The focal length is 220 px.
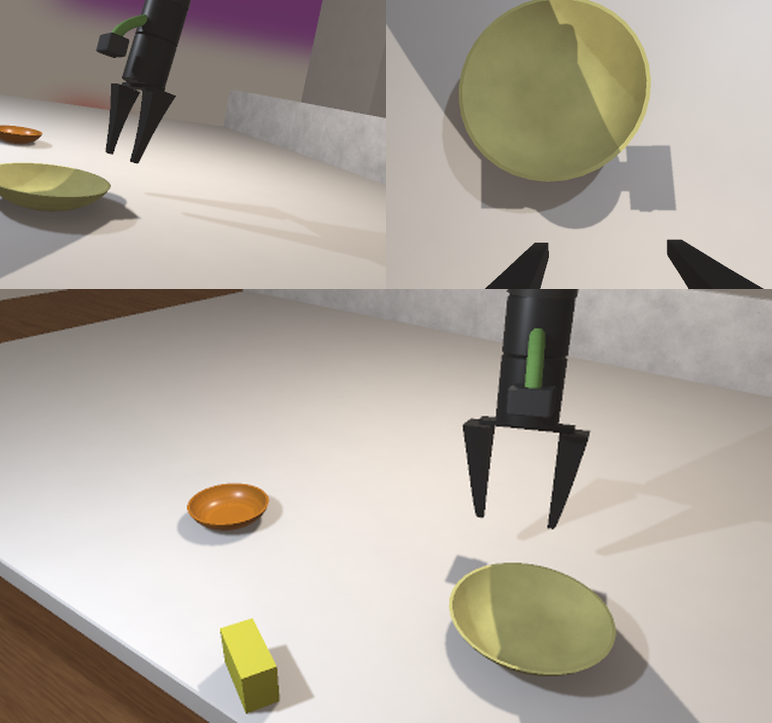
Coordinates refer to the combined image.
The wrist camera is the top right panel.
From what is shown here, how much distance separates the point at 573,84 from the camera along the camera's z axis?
188mm

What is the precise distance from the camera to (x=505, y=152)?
169 mm

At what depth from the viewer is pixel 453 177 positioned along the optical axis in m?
0.191

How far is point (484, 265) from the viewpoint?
178 mm

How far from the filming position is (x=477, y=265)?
7.03 inches

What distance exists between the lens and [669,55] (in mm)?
186

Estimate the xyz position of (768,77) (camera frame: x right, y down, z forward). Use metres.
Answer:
(0.152, -0.054, 0.175)

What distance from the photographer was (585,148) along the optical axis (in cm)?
17.1

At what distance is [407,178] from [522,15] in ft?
0.563

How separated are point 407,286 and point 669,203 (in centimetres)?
22.2

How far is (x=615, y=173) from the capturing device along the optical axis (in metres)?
0.177

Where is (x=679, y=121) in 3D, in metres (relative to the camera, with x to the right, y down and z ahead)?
(0.082, -0.019, 0.177)

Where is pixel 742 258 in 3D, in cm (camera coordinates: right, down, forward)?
(11.8, 8.2, 15.9)

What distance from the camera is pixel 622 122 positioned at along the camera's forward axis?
16.5 cm
